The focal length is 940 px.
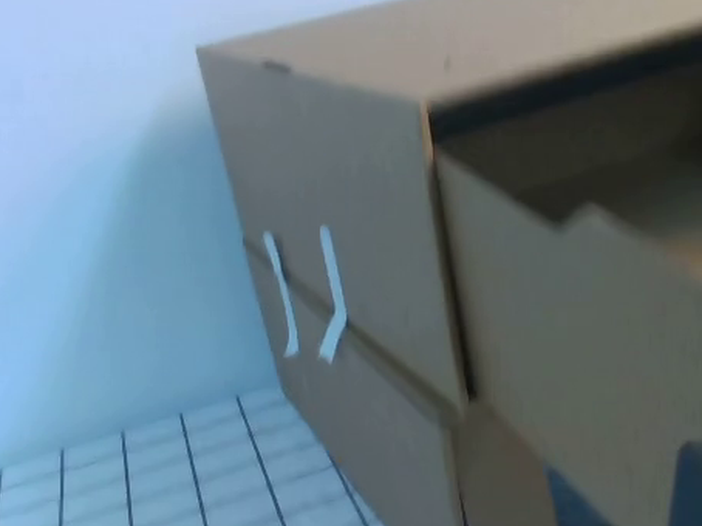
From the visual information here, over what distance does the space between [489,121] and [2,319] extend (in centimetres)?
37.8

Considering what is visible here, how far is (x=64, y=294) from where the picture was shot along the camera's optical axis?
27.07 inches

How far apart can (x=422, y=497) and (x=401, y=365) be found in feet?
0.218

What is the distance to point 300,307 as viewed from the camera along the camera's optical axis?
574 millimetres

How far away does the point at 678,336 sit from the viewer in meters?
0.248

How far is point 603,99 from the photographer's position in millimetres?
546

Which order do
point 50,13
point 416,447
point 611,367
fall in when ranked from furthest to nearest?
1. point 50,13
2. point 416,447
3. point 611,367

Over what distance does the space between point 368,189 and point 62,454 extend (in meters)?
0.433

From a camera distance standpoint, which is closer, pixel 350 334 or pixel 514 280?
pixel 514 280

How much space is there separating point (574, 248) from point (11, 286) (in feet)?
1.639

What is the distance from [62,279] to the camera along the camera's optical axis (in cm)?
68.4

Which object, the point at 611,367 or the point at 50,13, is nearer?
the point at 611,367

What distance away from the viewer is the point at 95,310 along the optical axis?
2.288 feet

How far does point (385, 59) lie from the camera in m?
0.429

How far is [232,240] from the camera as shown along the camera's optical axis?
70.6 cm

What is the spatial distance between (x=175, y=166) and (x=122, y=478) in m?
0.225

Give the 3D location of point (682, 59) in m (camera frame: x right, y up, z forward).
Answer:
(0.194, 0.119, 0.552)

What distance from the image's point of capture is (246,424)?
0.710m

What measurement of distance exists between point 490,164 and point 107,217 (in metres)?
0.289

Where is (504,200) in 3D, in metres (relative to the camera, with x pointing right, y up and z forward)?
(0.051, 0.021, 0.314)

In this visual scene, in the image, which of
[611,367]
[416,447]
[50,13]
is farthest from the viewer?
[50,13]

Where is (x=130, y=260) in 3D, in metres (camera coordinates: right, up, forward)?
(-0.159, 0.001, 0.692)

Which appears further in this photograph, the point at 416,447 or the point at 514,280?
the point at 416,447
